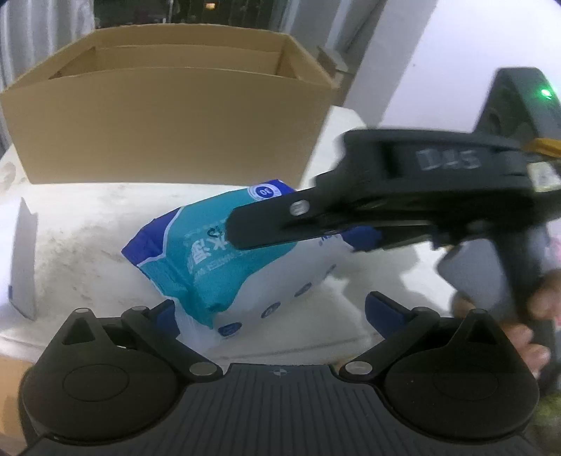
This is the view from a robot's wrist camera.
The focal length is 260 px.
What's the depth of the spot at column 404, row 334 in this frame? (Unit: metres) ~0.077 metres
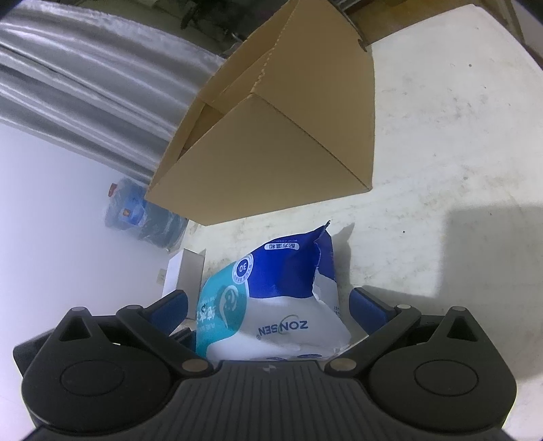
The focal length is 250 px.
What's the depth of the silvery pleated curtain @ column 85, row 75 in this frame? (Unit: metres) ~0.477 metres
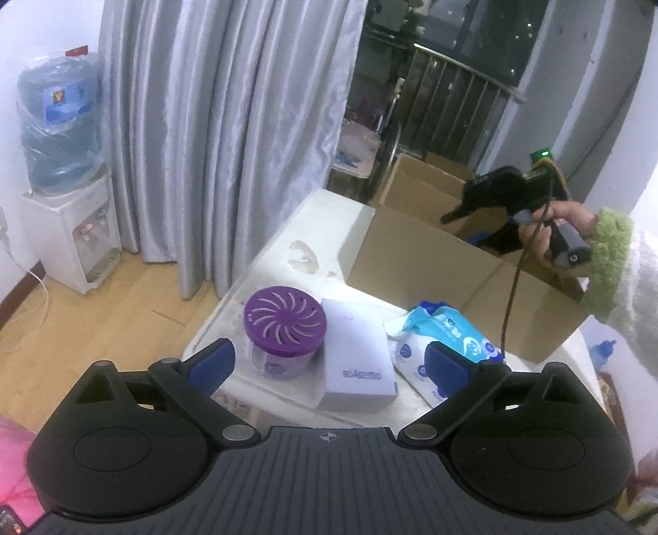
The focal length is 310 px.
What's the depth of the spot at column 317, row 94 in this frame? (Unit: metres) ~0.638 metres
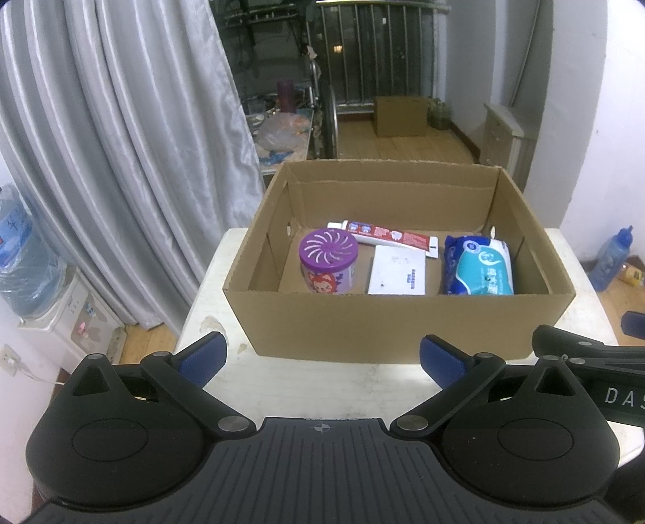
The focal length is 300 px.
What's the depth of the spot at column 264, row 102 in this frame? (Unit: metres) ~1.058 metres
